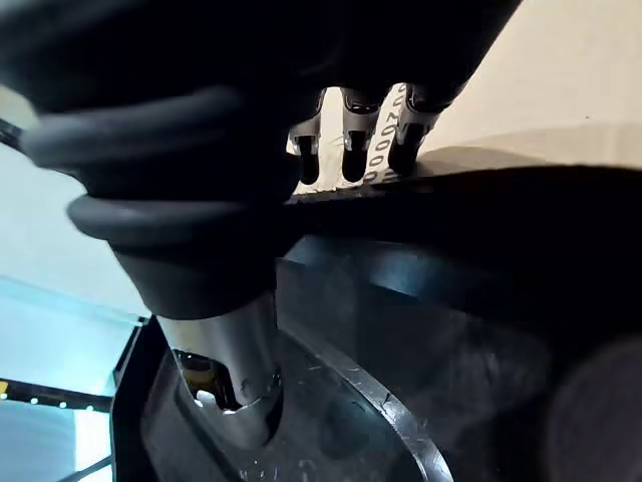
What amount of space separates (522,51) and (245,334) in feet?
0.520

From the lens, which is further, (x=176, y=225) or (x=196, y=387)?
(x=196, y=387)

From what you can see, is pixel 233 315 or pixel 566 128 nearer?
pixel 233 315

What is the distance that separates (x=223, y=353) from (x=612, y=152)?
5.49 inches

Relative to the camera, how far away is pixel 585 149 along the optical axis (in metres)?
0.109

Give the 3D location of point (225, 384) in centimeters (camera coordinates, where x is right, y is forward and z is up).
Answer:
(-2.2, 7.4, -3.2)

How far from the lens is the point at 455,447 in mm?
125

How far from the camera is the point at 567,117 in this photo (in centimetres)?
11.4

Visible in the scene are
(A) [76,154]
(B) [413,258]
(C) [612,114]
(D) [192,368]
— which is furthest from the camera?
(B) [413,258]

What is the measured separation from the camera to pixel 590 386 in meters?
0.102

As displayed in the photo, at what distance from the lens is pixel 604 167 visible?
10.5 centimetres

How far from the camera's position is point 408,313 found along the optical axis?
0.148 metres

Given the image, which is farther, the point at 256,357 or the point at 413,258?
the point at 413,258

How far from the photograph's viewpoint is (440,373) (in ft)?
0.441

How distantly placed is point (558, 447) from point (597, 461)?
11 millimetres

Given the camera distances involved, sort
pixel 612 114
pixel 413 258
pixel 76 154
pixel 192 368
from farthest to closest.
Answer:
pixel 413 258, pixel 612 114, pixel 192 368, pixel 76 154

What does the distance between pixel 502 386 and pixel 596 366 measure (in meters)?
0.031

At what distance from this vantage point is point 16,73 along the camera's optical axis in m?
0.042

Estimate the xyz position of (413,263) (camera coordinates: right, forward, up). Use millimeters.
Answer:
(50, 153, -6)

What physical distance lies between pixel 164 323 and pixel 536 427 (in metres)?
0.129

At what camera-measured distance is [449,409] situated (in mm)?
128

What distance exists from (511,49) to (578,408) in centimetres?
14.5

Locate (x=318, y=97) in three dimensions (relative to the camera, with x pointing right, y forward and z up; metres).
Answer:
(0.001, 0.062, 0.031)
